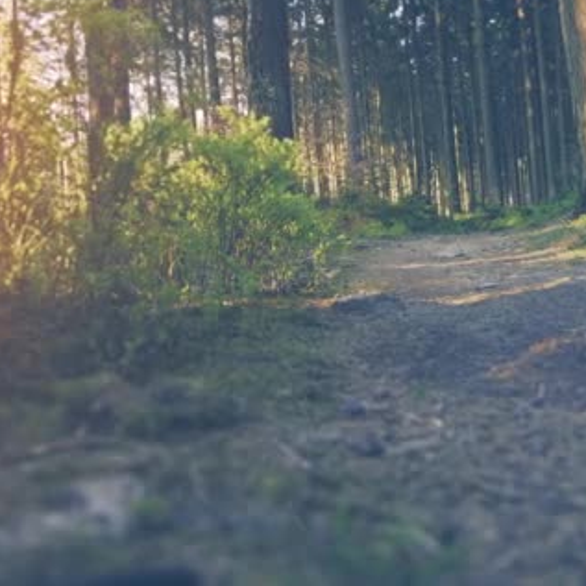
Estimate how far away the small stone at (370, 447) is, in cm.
313.3
